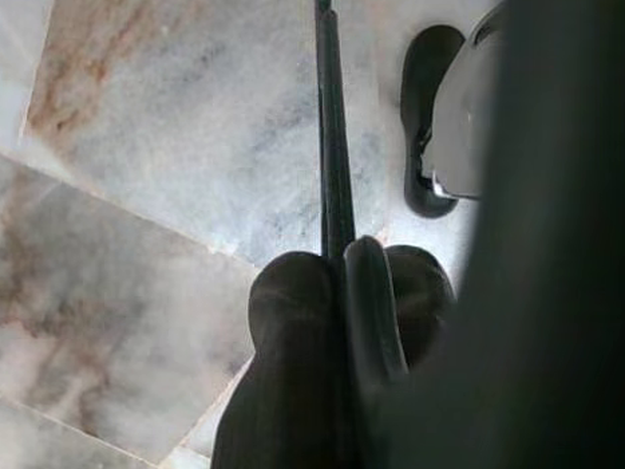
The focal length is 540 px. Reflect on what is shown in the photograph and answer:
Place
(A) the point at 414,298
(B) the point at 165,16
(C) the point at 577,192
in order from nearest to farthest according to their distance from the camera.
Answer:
(C) the point at 577,192 < (A) the point at 414,298 < (B) the point at 165,16

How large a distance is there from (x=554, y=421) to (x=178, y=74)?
57.4cm

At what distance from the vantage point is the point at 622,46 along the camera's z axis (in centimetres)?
6.2

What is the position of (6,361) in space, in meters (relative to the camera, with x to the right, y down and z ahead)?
(-0.389, 0.161, 0.675)

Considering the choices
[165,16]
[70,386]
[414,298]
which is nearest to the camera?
[414,298]

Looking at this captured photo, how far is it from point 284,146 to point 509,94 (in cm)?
51.4

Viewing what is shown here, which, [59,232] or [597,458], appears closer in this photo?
[597,458]

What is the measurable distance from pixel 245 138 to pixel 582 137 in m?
0.539

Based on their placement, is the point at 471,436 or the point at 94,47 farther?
the point at 94,47

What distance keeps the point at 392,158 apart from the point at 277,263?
1.585 ft

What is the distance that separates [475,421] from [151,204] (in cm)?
58.7

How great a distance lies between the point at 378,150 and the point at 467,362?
0.509 metres

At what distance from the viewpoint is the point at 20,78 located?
596 millimetres

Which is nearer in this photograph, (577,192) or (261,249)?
(577,192)

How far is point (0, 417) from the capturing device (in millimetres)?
692

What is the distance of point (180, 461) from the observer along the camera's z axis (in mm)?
681

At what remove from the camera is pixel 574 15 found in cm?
6.6

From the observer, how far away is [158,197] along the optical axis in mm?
611

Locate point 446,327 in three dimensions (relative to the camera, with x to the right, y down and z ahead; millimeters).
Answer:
(19, 13, 76)

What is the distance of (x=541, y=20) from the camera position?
0.234 ft

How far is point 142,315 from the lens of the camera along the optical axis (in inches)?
25.35

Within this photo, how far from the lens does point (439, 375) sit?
2.83 inches

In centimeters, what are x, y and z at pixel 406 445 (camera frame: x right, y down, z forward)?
(1.2, 2.7, 7.0)
